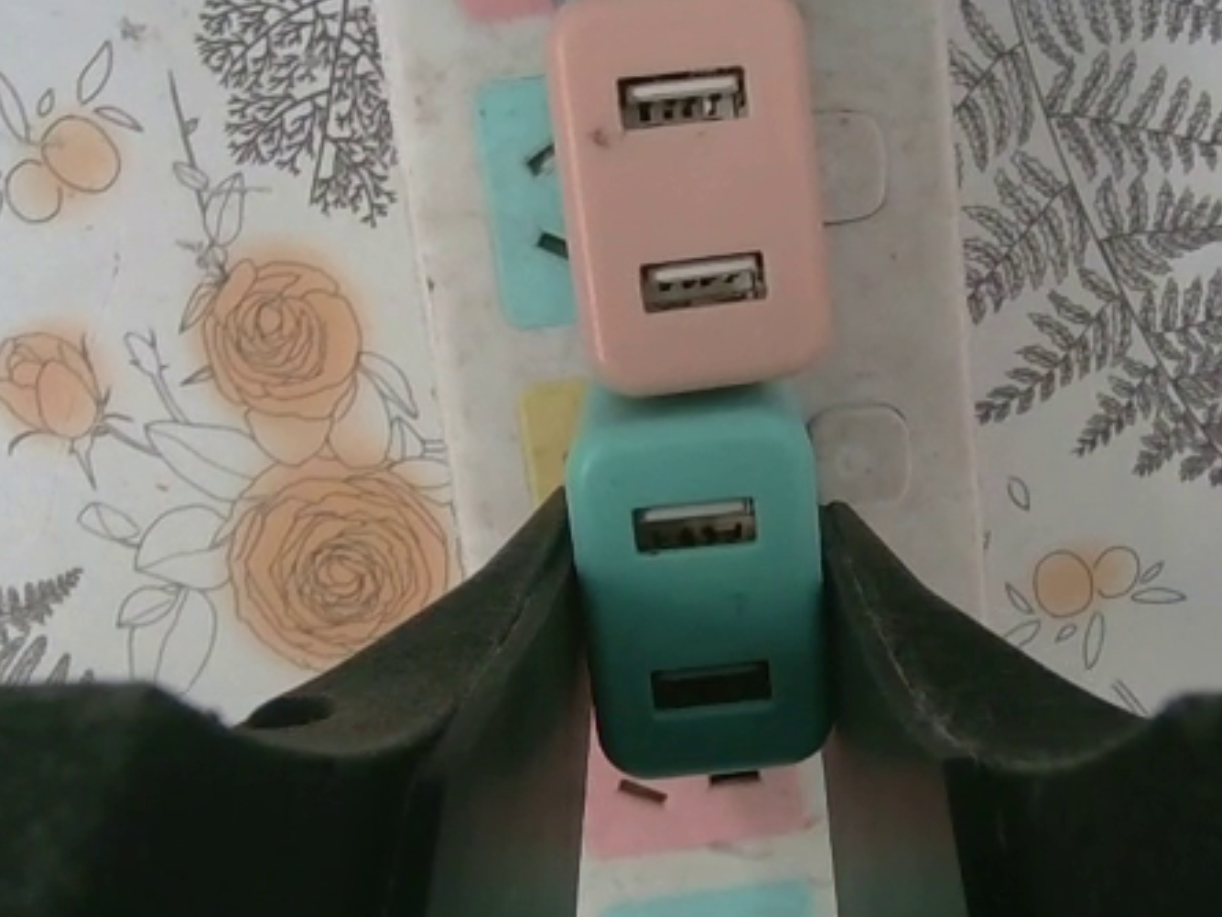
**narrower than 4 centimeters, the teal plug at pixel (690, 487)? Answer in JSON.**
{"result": true}

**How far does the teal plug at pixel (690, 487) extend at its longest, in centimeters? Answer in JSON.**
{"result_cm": 4.1}

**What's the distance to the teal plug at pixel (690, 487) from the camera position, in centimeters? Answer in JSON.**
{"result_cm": 11.0}

